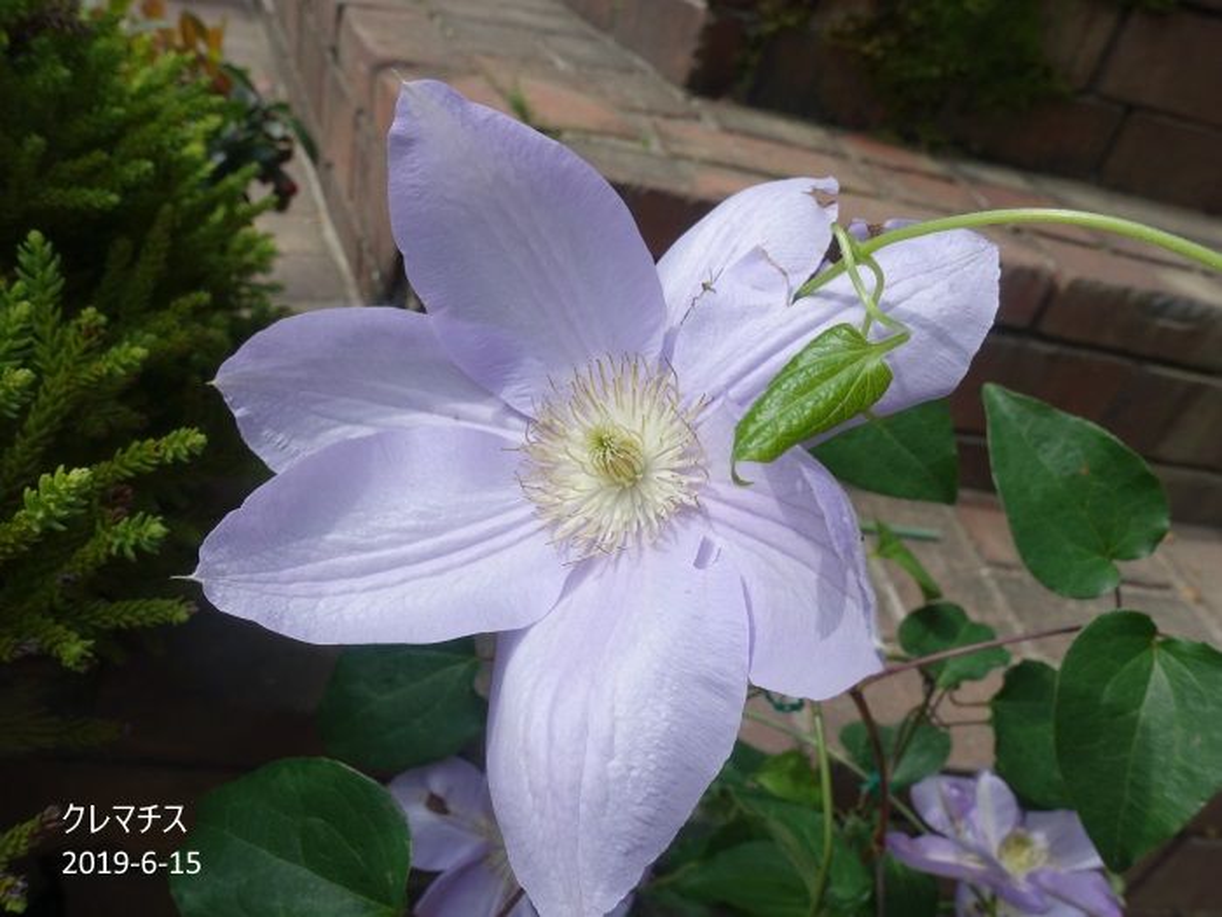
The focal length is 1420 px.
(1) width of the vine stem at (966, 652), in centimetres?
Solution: about 0.2 centimeters
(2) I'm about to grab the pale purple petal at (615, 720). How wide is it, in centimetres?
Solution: about 4.6 centimeters
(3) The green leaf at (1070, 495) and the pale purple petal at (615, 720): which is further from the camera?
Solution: the green leaf
